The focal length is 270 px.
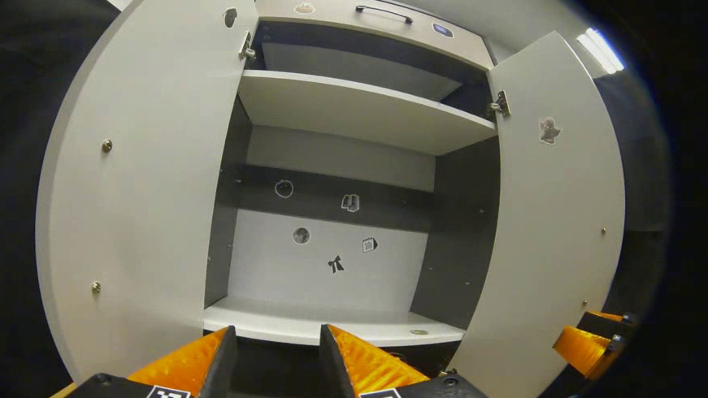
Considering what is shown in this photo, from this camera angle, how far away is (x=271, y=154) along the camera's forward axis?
18.80 inches

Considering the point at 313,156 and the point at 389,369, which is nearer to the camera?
the point at 389,369

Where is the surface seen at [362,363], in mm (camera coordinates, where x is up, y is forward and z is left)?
(-83, 94, -9)

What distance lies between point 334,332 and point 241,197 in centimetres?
40.5

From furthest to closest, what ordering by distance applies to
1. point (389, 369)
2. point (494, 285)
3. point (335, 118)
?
point (335, 118)
point (494, 285)
point (389, 369)

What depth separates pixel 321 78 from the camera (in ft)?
0.938

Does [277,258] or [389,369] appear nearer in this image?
[389,369]

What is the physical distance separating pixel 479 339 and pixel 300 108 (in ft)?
1.531

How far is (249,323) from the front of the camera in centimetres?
28.3

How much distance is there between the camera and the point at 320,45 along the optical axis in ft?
1.166

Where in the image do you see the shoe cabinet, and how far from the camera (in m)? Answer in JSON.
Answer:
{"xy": [340, 116], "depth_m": 0.398}

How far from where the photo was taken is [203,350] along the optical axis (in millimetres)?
90

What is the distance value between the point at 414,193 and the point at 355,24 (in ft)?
1.235

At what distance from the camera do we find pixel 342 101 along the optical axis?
1.103ft

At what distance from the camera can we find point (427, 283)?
469 millimetres

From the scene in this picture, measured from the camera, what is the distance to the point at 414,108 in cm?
32.9

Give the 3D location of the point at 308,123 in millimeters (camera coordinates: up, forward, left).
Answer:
(156, 444, 77)

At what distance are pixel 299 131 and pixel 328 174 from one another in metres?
0.113
